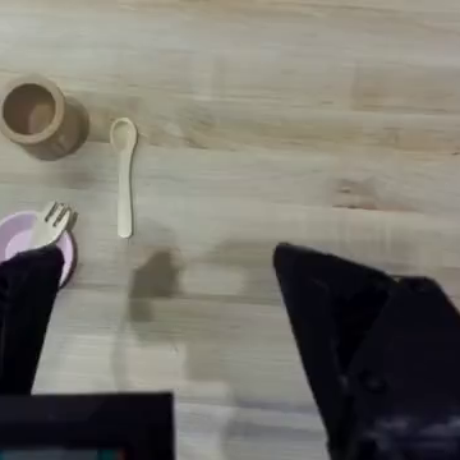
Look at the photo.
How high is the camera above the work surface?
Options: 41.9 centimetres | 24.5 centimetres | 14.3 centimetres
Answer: 41.9 centimetres
